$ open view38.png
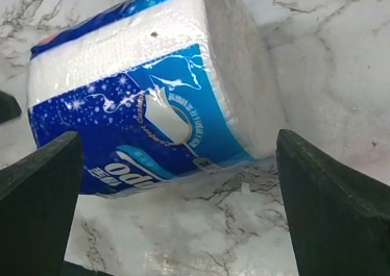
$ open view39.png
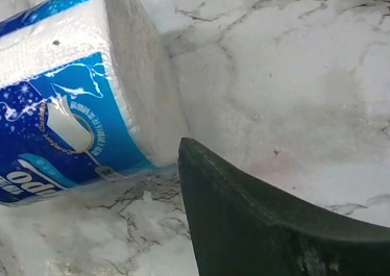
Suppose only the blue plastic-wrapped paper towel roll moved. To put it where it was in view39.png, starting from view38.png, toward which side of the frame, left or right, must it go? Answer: left
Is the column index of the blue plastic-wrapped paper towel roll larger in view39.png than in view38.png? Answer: no
